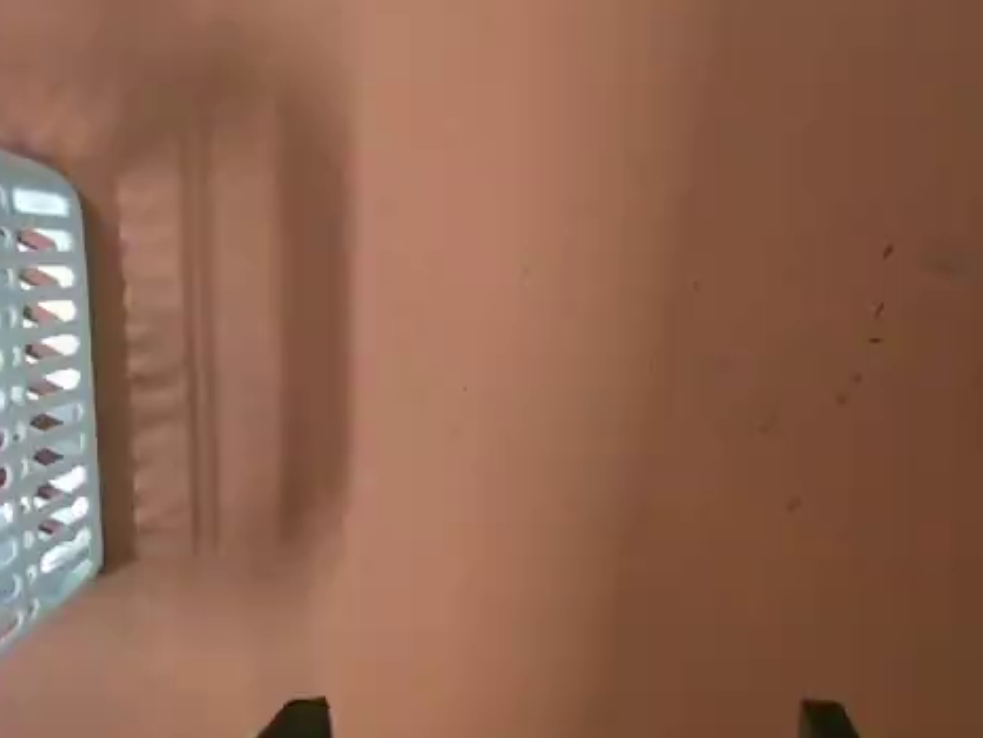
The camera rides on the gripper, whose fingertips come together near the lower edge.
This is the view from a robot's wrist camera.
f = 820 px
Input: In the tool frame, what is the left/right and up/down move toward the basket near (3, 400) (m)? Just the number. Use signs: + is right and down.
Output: [-0.288, -0.038]
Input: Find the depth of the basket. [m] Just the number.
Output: 0.391
